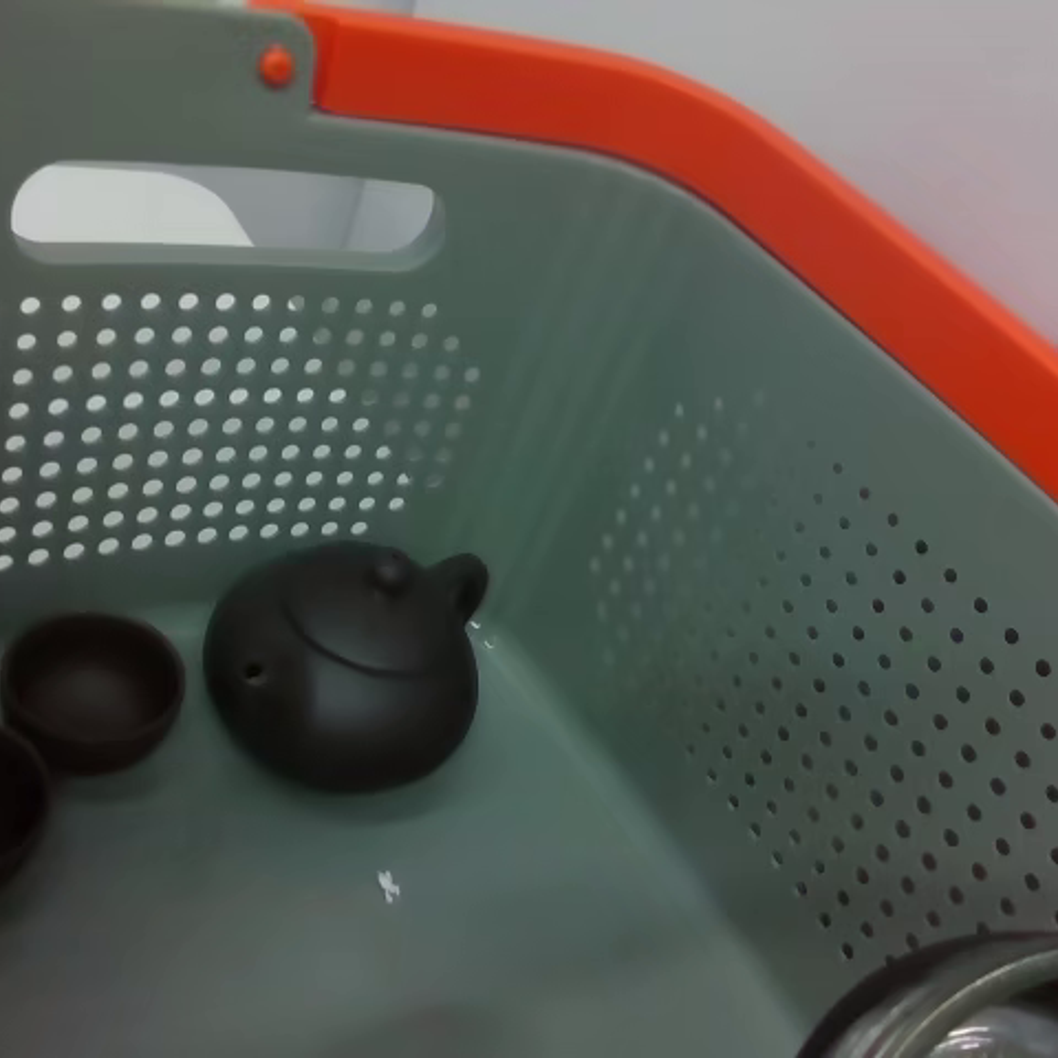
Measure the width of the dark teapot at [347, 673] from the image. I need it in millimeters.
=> About 79mm, judging by the image.
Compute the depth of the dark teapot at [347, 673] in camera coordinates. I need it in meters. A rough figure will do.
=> Roughly 0.36m from the viewpoint.
